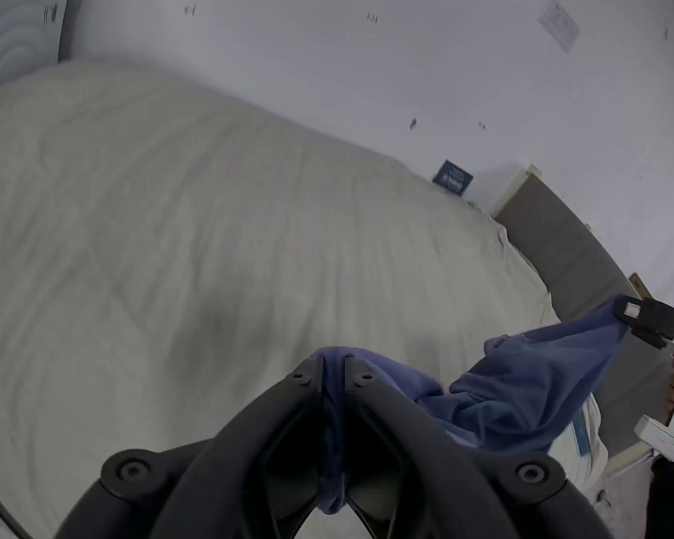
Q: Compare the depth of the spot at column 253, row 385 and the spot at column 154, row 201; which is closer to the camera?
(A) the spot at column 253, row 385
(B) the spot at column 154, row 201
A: A
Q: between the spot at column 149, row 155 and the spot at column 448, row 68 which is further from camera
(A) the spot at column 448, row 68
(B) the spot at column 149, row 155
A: A
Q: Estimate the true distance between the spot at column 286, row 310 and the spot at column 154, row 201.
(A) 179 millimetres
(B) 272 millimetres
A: B
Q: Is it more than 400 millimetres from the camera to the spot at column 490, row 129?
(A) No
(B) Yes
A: B
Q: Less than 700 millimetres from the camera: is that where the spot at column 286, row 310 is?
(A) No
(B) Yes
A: B
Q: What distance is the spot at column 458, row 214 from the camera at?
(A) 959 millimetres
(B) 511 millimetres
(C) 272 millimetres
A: A
